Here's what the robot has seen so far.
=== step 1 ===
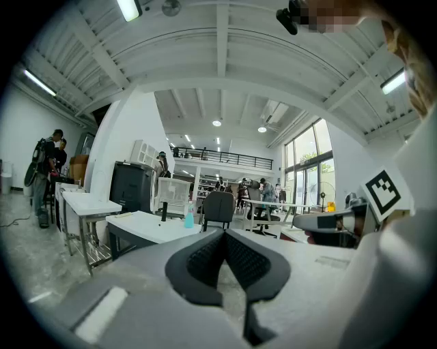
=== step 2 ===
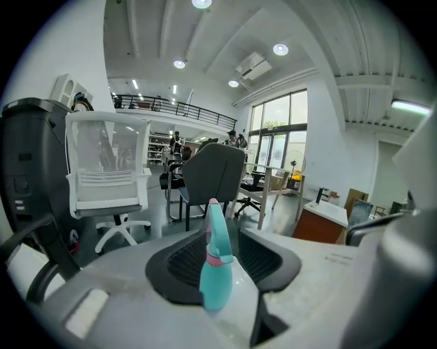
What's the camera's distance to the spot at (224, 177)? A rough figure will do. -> Approximately 0.7 metres.
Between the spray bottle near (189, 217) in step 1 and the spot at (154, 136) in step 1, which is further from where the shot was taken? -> The spot at (154, 136) in step 1.
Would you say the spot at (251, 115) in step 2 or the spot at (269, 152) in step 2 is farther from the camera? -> The spot at (251, 115) in step 2.
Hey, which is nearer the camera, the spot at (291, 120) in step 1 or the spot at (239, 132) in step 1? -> The spot at (291, 120) in step 1.
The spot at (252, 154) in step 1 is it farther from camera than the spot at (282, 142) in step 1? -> Yes.
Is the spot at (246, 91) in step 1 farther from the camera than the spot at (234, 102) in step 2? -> No.
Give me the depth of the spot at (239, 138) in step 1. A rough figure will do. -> Approximately 6.5 metres.
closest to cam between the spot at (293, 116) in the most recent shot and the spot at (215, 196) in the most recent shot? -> The spot at (215, 196) in the most recent shot.
